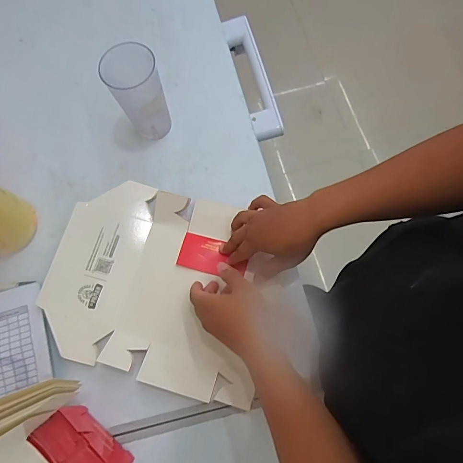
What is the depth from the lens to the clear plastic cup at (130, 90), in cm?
57.4
